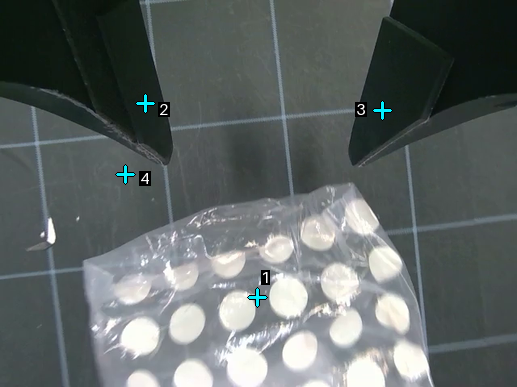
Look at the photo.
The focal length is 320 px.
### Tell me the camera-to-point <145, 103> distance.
About 113 millimeters

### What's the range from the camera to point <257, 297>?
About 256 millimeters

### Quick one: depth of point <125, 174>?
About 263 millimeters

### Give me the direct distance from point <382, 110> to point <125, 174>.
About 216 millimeters

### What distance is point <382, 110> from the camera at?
About 112 millimeters

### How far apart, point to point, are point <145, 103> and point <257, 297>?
About 189 millimeters

